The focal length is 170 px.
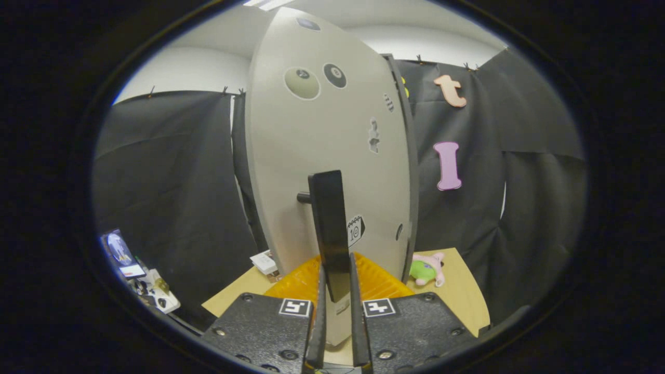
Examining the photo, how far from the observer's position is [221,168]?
0.93 metres

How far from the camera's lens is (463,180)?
0.78 m

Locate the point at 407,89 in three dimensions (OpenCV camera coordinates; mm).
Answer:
(397, -684, 739)

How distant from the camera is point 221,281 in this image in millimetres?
853

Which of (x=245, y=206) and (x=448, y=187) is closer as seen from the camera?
(x=448, y=187)

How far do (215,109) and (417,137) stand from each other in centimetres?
136.5

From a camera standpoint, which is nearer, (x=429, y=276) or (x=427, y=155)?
(x=429, y=276)

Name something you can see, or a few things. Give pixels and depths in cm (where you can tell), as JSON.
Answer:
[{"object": "shoe cabinet door", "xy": [322, 146]}, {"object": "small white box", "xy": [264, 261], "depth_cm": 71.3}, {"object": "wooden tabletop", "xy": [467, 296]}]

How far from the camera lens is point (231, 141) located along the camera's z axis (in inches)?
38.62

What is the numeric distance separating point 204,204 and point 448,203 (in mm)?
1492

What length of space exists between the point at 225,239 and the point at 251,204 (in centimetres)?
34.0

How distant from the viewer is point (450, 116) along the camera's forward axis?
706 mm

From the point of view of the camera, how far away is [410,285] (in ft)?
1.93

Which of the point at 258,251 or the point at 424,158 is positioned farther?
the point at 258,251

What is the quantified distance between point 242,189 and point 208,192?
25.6 cm

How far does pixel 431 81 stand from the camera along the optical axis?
0.67 metres

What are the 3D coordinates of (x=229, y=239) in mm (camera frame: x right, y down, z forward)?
(-739, 353, 948)

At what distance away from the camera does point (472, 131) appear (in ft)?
2.24
